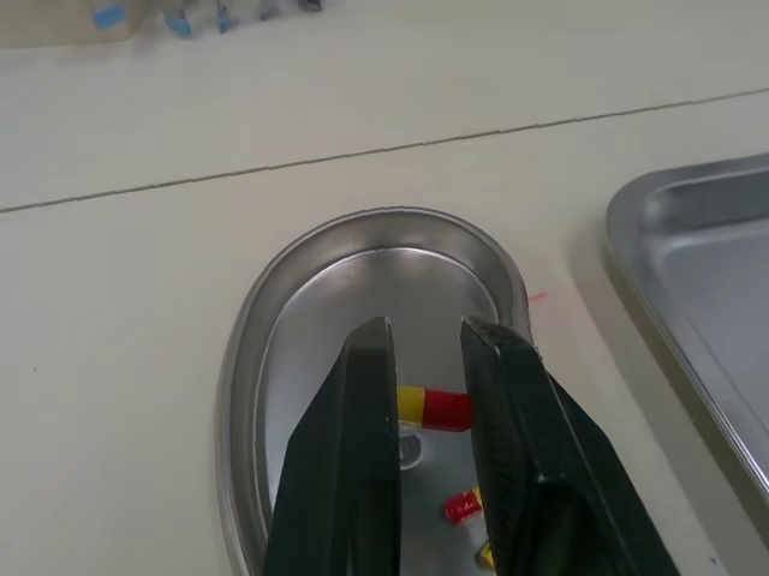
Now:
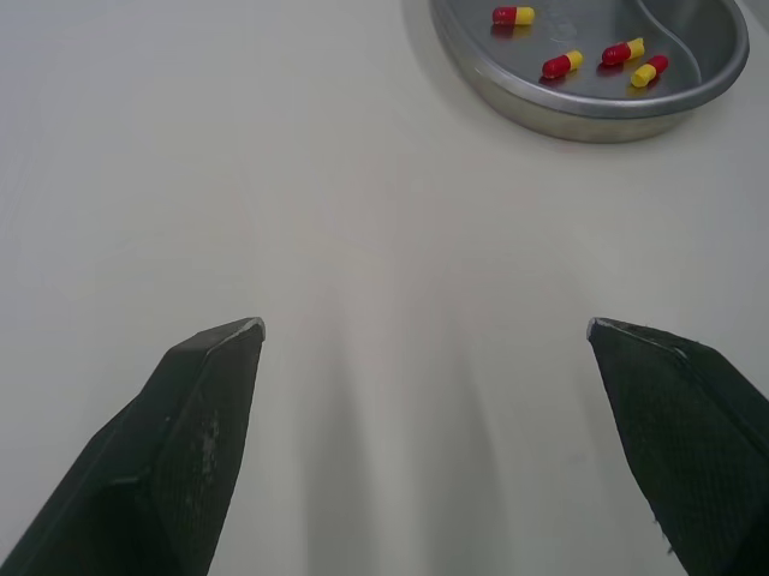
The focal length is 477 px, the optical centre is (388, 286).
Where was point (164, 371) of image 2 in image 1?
on the gripper
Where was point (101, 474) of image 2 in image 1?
on the gripper
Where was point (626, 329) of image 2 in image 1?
on the gripper
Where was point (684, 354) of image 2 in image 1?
on the gripper
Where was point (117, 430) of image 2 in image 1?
on the gripper
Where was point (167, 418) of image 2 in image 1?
on the gripper
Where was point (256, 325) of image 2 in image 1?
on the gripper
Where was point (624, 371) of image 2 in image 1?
on the gripper
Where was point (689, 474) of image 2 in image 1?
on the gripper
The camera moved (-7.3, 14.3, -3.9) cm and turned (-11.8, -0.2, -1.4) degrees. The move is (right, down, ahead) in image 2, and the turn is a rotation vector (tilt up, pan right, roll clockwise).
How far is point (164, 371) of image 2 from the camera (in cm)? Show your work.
Match in image 1: it moves with the camera, so can't triangulate
Depth ≈ 7.0 cm
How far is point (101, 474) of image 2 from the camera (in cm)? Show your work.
Match in image 1: it moves with the camera, so can't triangulate
Depth ≈ 5.5 cm
